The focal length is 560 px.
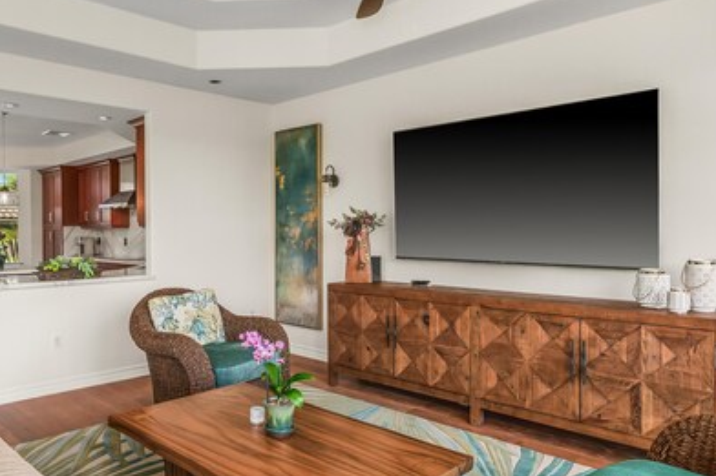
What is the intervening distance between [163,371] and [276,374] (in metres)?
1.44

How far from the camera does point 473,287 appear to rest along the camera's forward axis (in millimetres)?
4372

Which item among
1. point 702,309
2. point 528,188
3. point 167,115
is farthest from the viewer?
point 167,115

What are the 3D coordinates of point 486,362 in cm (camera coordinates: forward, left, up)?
(374, -82, -81)

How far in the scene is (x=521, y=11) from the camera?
3.65m

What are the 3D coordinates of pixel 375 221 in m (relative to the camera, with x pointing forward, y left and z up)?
(4.75, -0.12, 0.13)

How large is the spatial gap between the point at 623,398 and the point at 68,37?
4.11 meters

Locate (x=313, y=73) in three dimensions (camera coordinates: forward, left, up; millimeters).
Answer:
(4779, 398, 1377)

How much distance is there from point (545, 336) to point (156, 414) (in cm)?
232

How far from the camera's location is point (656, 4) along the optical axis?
366 cm

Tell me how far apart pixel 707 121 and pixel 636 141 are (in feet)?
1.24

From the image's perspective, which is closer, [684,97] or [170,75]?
[684,97]

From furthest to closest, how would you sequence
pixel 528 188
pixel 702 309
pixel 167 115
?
pixel 167 115 > pixel 528 188 > pixel 702 309

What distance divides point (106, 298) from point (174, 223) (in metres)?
0.89

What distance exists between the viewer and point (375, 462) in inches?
79.9

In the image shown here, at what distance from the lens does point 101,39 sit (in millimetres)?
3846

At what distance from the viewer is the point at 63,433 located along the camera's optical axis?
129 inches

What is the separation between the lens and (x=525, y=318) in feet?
11.8

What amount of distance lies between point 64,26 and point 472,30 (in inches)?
108

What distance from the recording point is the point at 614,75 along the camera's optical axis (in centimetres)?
381

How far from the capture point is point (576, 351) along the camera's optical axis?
3409 millimetres

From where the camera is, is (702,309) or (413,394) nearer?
(702,309)

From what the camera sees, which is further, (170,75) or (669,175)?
(170,75)
